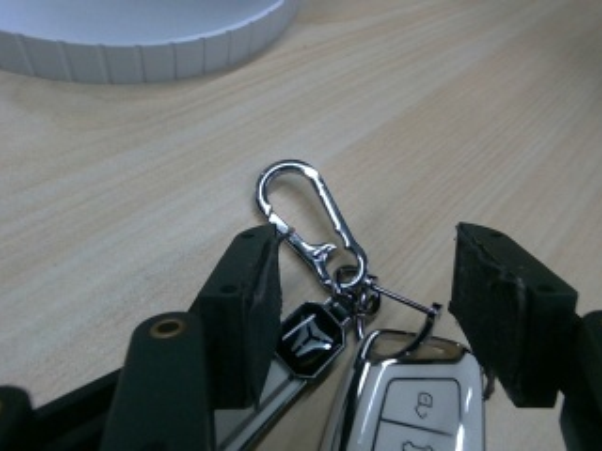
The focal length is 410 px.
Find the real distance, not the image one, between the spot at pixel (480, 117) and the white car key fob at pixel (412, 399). 4.9 inches
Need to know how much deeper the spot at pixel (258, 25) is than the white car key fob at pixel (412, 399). 2.0 inches
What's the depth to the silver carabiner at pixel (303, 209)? 5.1 inches
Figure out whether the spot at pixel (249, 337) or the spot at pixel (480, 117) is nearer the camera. the spot at pixel (249, 337)
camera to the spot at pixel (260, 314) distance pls 3.0 inches
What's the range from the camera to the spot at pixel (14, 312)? 4.0 inches
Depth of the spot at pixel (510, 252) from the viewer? 3.0 inches
